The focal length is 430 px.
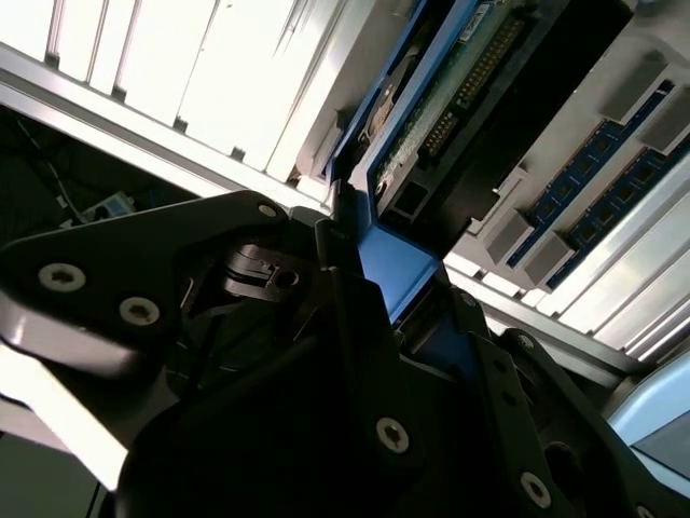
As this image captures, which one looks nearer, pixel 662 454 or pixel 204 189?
pixel 204 189

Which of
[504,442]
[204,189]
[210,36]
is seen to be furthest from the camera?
[204,189]

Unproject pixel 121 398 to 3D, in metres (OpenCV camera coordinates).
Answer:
(-0.034, 0.022, 0.064)

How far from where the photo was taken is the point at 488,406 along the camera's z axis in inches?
3.20

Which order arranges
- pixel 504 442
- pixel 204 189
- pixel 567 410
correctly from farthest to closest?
pixel 204 189, pixel 567 410, pixel 504 442

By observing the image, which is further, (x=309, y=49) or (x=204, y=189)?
(x=204, y=189)

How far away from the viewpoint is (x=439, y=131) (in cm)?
11.6

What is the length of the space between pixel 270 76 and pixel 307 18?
0.128ft

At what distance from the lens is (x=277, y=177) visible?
28.9 cm

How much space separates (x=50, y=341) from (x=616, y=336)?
1.342ft

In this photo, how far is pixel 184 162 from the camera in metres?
0.285

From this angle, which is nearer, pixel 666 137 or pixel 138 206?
pixel 666 137

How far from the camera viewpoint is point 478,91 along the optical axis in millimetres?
108

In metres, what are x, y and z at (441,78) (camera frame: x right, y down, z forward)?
(0.029, -0.054, 0.127)

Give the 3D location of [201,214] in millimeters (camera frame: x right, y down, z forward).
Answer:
(-32, -10, 97)

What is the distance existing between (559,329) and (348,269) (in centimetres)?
31.3

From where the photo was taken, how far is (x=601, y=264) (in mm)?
323

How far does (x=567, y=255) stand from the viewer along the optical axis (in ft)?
0.934

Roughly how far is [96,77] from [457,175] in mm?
247

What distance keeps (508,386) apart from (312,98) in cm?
22.1

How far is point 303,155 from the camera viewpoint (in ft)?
0.910

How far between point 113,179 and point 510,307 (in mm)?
1139

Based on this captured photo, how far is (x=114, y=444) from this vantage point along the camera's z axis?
6.0cm
